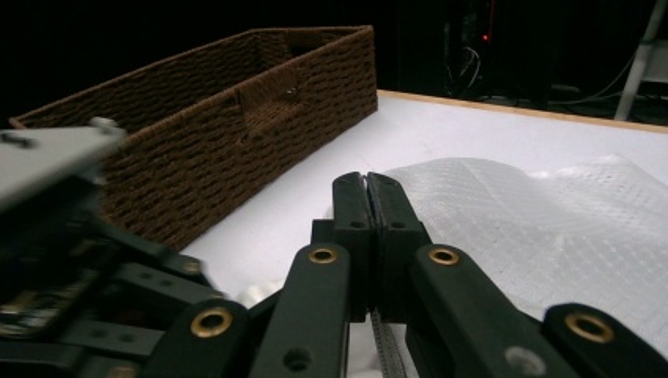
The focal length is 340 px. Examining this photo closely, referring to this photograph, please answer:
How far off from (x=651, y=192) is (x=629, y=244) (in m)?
0.063

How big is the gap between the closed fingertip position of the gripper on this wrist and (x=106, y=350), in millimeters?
104

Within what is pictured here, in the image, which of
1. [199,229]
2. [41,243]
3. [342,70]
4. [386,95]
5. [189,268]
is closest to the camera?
[41,243]

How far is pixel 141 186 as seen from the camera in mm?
292

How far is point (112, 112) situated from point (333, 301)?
53.3 cm

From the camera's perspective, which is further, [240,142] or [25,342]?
[240,142]

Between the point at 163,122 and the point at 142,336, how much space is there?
0.678 feet

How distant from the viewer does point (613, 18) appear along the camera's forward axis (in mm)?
1277

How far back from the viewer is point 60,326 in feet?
0.397

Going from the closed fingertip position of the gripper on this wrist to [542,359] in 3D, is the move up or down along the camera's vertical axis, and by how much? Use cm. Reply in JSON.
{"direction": "down", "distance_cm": 1.7}

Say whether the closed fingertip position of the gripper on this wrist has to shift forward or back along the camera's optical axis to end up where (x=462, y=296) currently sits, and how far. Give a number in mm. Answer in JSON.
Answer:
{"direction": "back", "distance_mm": 53}

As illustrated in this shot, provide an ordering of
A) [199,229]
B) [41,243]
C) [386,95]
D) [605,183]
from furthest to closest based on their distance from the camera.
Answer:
[386,95]
[199,229]
[605,183]
[41,243]

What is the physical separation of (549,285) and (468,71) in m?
1.776

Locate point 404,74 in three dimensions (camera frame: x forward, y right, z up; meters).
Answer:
(1.564, 0.325, 0.521)

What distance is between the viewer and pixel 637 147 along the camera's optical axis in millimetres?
330

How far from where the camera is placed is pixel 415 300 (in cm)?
7.3

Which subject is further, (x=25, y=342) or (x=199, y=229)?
(x=199, y=229)

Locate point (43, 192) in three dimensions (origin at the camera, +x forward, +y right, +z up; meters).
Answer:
(0.111, -0.095, -0.001)

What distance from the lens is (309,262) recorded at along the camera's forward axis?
6.9 centimetres

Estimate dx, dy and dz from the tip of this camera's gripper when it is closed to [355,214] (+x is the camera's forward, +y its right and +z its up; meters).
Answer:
(-0.027, -0.003, 0.000)

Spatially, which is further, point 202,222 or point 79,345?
point 202,222

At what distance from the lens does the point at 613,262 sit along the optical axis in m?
0.229

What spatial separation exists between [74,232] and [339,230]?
0.347 ft

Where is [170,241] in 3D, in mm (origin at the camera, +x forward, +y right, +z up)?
(325, -154, -50)

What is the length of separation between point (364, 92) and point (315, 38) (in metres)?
0.123

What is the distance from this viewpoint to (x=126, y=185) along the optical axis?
28.2 cm

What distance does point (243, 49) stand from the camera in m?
0.596
